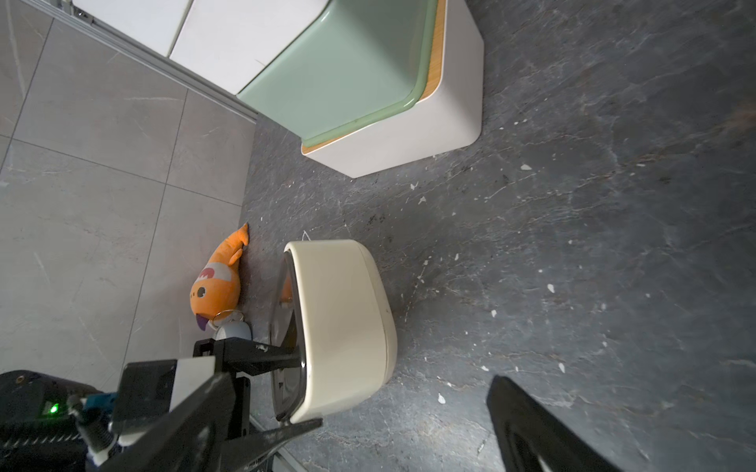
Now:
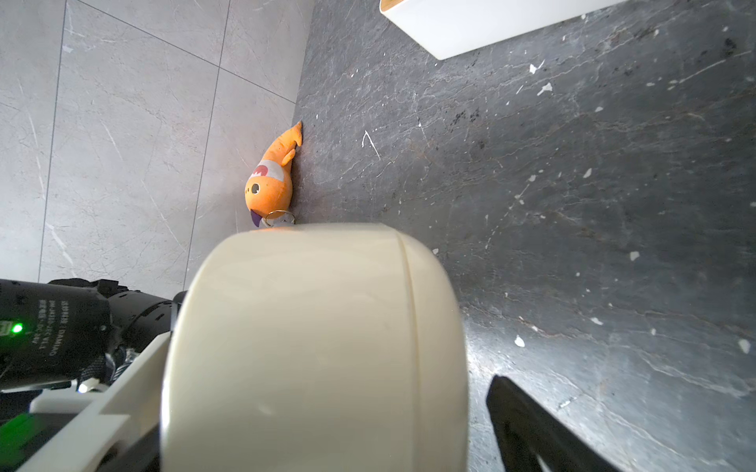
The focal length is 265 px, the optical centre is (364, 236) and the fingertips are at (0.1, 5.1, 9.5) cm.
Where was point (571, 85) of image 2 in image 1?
[435, 198]
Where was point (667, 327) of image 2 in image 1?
[523, 364]
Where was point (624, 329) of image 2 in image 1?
[501, 371]
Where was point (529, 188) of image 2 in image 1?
[425, 270]
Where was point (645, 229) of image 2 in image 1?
[495, 293]
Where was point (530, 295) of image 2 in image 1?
[441, 356]
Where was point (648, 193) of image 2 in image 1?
[490, 268]
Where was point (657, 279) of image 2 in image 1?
[509, 328]
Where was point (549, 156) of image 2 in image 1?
[432, 246]
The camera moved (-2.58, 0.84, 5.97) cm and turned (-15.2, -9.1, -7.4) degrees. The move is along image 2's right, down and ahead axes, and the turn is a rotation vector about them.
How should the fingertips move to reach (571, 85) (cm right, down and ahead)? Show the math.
Match in image 1: (435, 198)
Lens distortion: small
Without the rotation = (435, 198) rotated by (15.2, 9.1, 7.4) degrees = (500, 131)
Disparity in x = 500 − 571 = -71 px
Pixels from centre = 500 − 364 = 136 px
Depth = (focal length × move right − pixels from centre × move ahead) ÷ disparity = (265 × (-2.58) − 136 × 5.97) ÷ (-71) = (-683.7 − 811.92) ÷ (-71) = -1495.62 ÷ (-71) = 21.1 cm
Right of the camera ≈ 16.5 cm
Down from the camera ≈ -11.3 cm
Offset = (right, down, depth) − fingertips = (16.5, -11.3, 21.1) − (0.1, 5.1, 9.5) = (16.4, -16.4, 11.6) cm
Would closing now pinch that exact spot? no
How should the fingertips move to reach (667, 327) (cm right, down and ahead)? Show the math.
Match in image 1: (523, 364)
Lens distortion: small
Without the rotation = (523, 364) rotated by (15.2, 9.1, 7.4) degrees = (552, 316)
Disparity in x = 552 − 667 = -115 px
Pixels from centre = 552 − 364 = 188 px
Depth = (focal length × move right − pixels from centre × move ahead) ÷ disparity = (265 × (-2.58) − 188 × 5.97) ÷ (-115) = (-683.7 − 1122.36) ÷ (-115) = -1806.06 ÷ (-115) = 15.7 cm
Right of the camera ≈ 18.0 cm
Down from the camera ≈ 5.0 cm
Offset = (right, down, depth) − fingertips = (18.0, 5.0, 15.7) − (0.1, 5.1, 9.5) = (17.9, -0.1, 6.2) cm
Would closing now pinch that exact spot? no
